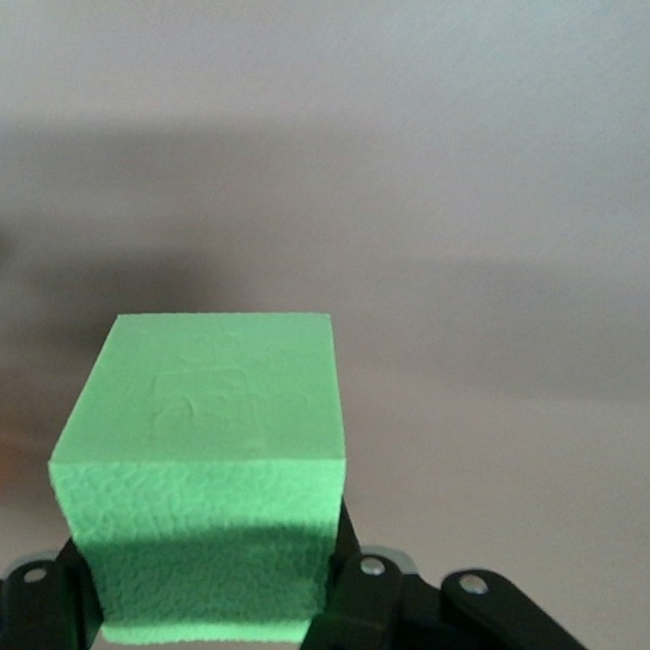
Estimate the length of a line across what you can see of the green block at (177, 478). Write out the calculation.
Actual size ≈ 5.8 cm
Edges: (51, 478), (343, 478)
Size in the image = 343 − 51 = 292 px
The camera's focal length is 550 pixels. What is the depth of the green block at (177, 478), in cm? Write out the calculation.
Distance = focal length × actual size / size in the image = 550 × 5.8 / 292 = 10.9 cm
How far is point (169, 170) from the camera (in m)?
0.279
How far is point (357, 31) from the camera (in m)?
0.242
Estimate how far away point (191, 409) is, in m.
0.120
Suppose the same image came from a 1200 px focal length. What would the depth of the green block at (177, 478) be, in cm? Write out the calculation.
Distance = focal length × actual size / size in the image = 1200 × 5.8 / 292 = 23.8 cm
